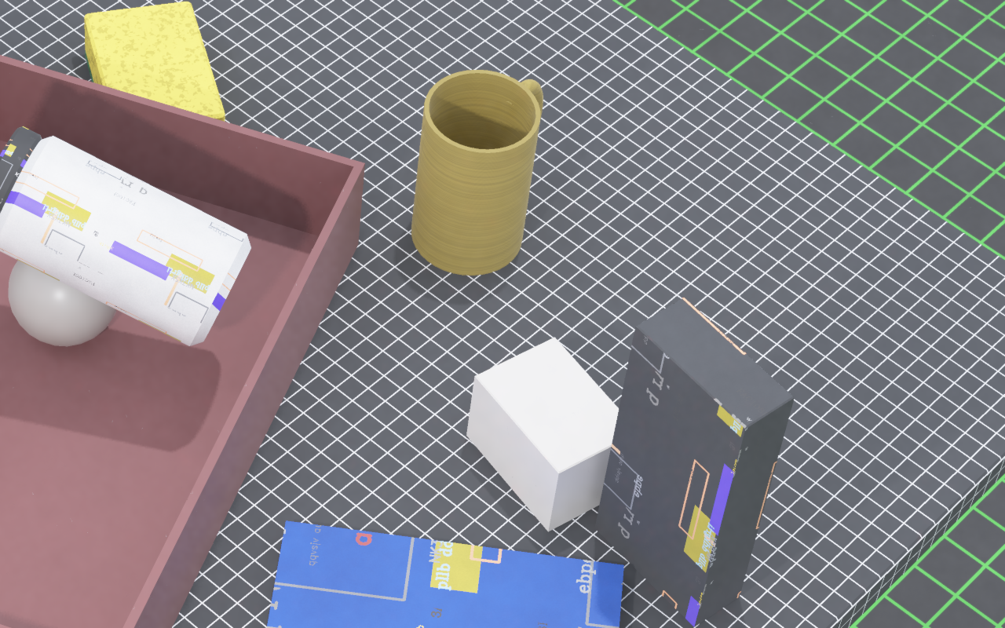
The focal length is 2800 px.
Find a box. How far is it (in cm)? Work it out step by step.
Pixel: (545, 431)
Edge pixels: (495, 366), (601, 491)
Size in pixels = sqrt((601 - 495)^2 + (491 - 366)^2) = 164 px
True size: about 9.7 cm
Distance = focal length * true size / size in pixels = 2800 * 9.7 / 164 = 165.6 cm
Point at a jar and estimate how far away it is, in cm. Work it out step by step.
Pixel: (115, 236)
Edge pixels: (80, 290), (137, 179)
Size in pixels = sqrt((137 - 80)^2 + (290 - 179)^2) = 125 px
True size: about 7.2 cm
Distance = focal length * true size / size in pixels = 2800 * 7.2 / 125 = 161.3 cm
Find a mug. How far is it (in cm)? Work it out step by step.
Pixel: (475, 183)
Edge pixels: (457, 273), (488, 70)
Size in pixels = sqrt((488 - 457)^2 + (273 - 70)^2) = 205 px
True size: about 13.1 cm
Distance = focal length * true size / size in pixels = 2800 * 13.1 / 205 = 178.9 cm
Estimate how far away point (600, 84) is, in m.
1.903
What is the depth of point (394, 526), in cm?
164.3
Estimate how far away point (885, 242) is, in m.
1.831
